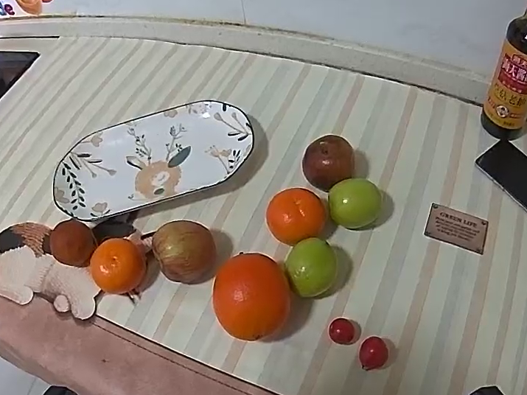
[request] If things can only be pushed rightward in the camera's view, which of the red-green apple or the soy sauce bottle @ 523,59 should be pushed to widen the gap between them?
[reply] the soy sauce bottle
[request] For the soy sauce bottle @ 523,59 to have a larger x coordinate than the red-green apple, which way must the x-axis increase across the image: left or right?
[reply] right
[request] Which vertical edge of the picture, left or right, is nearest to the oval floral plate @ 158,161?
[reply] left
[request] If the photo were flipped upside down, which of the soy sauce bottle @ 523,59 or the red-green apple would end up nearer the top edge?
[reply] the red-green apple
